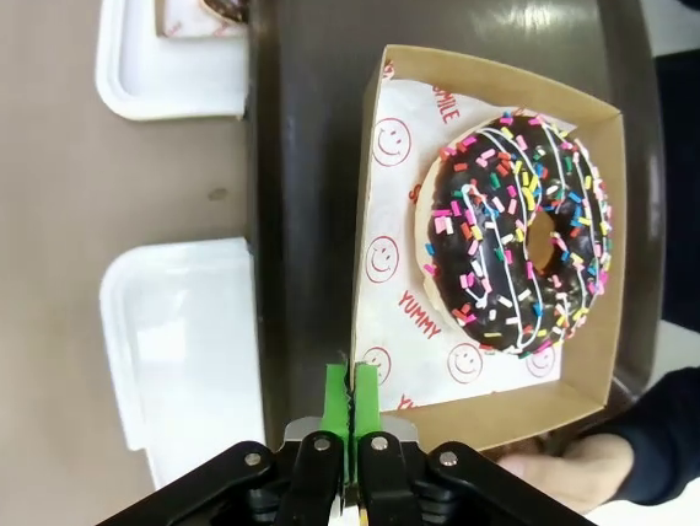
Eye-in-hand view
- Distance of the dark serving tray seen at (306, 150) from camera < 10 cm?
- no
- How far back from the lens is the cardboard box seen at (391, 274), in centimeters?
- Approximately 18.8 cm.
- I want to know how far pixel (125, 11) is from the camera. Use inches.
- Roughly 12.3 in.
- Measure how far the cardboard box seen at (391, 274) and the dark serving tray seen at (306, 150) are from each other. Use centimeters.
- Roughly 6.8 cm in a straight line.
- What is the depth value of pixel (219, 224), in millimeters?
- 379 mm or so.
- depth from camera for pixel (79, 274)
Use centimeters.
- 34.0 cm from the camera.
